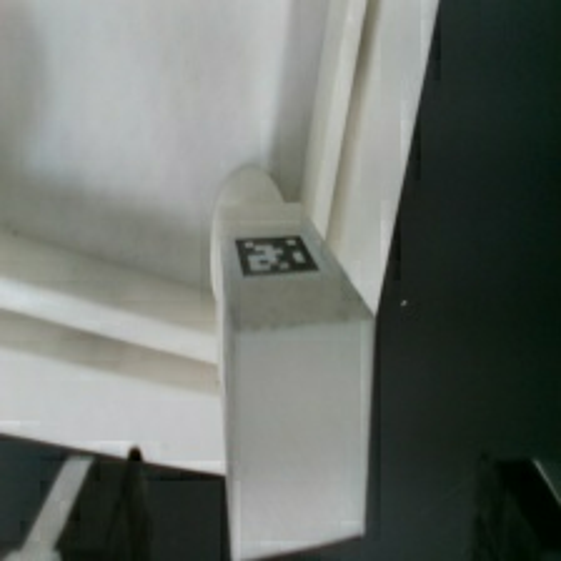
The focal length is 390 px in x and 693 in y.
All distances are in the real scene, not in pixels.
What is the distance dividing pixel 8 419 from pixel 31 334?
2.2 cm

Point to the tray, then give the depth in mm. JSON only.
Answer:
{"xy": [151, 176], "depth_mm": 166}

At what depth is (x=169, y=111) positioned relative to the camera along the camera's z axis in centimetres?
16.2

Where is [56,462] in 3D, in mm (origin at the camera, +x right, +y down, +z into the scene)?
(-108, 49, 188)

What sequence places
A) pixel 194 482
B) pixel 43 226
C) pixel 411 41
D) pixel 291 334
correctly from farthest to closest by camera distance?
pixel 194 482
pixel 43 226
pixel 411 41
pixel 291 334

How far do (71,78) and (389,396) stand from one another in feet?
0.555

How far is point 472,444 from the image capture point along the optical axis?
228 millimetres

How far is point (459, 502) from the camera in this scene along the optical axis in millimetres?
236

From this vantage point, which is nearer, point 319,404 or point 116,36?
point 319,404

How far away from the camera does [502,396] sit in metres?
0.225

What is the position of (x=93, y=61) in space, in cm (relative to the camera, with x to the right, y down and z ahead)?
(-7.4, -4.7, 15.4)

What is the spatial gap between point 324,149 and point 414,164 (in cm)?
6.0

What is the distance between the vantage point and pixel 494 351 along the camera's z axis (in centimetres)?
21.7

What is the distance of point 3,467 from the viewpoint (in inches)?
7.23

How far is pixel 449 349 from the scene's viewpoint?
0.693ft

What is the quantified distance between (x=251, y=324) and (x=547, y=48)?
0.180 metres

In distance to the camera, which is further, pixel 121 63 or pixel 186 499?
pixel 186 499

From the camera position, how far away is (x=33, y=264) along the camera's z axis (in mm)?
155
